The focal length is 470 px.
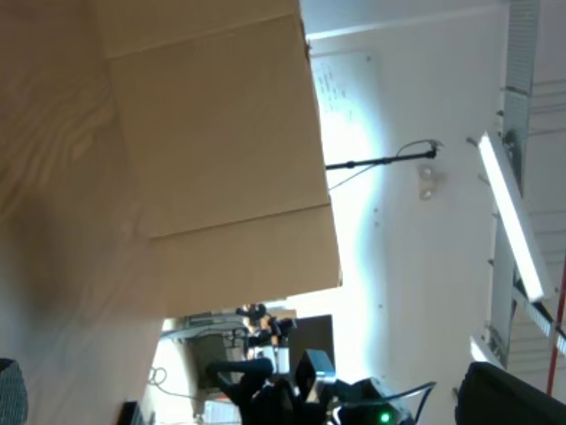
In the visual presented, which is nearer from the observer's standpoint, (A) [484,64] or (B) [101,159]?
(B) [101,159]

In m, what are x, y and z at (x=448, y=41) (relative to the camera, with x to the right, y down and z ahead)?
(1.199, -1.252, 3.552)

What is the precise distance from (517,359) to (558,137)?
76.87 inches

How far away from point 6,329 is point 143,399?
45.5 centimetres

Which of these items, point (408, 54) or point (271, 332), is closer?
point (271, 332)

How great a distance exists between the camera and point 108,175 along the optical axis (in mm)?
792

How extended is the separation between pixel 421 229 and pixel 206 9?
11.621 ft

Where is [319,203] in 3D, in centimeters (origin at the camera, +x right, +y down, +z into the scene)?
(7.3, -1.8, 100.1)

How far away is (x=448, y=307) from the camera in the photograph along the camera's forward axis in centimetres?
435.3

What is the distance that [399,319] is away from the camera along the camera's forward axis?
4393 millimetres

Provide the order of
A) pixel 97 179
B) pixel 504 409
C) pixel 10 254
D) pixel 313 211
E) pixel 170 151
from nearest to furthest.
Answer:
pixel 504 409
pixel 10 254
pixel 97 179
pixel 170 151
pixel 313 211

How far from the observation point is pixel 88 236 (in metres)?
0.671

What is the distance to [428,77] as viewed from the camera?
3.635m

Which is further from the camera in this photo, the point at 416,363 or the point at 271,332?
the point at 416,363

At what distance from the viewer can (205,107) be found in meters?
0.908

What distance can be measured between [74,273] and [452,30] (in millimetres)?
3574

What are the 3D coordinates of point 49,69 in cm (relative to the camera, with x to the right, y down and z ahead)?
(-31.7, -19.4, 60.9)

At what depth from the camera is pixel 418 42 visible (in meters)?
3.550

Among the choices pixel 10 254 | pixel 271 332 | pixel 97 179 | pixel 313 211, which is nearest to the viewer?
pixel 10 254

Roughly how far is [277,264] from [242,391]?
53.2 cm

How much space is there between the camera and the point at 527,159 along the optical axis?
3.434 meters

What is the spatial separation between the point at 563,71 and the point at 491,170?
775mm

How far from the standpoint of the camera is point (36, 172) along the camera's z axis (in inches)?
21.15
